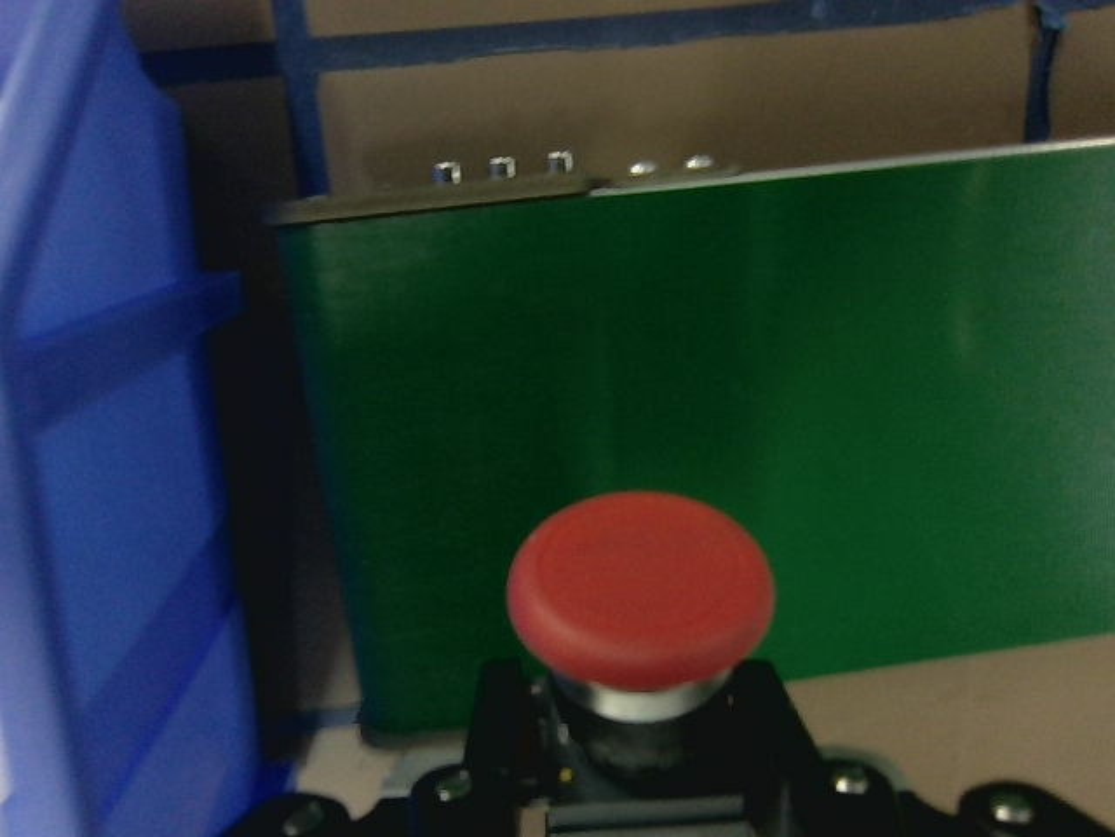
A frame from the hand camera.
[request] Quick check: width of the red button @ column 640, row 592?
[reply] A grasp on the red button @ column 640, row 592 requires a jaw opening of about 4.4 centimetres.
